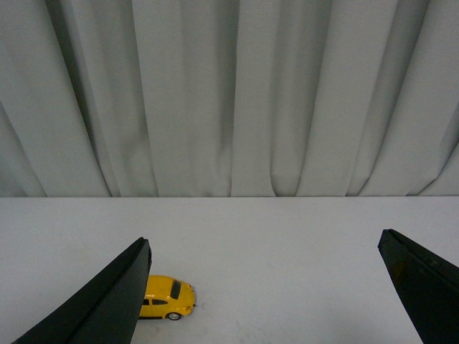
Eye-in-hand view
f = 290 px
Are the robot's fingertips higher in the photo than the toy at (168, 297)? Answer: yes
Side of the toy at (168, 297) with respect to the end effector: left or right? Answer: left
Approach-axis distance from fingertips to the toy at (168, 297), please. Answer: 13.9 cm
